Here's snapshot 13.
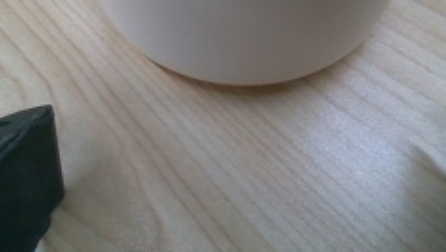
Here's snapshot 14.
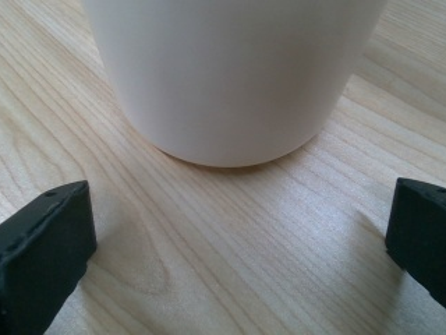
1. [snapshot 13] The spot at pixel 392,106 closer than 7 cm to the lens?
No.
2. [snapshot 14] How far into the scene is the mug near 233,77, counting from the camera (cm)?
6.9 cm.
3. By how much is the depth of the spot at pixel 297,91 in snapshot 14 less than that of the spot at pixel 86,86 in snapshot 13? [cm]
3.1 cm.
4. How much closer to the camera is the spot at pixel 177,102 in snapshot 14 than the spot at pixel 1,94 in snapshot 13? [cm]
2.9 cm.
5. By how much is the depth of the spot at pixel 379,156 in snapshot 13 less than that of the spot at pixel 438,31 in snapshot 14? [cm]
4.3 cm.
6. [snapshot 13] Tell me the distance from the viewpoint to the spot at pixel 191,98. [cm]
10.8 cm.
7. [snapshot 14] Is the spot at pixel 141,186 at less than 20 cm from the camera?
Yes.
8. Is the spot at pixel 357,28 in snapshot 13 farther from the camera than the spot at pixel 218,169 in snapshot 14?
No.
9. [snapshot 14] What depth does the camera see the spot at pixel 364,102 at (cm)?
12.5 cm.
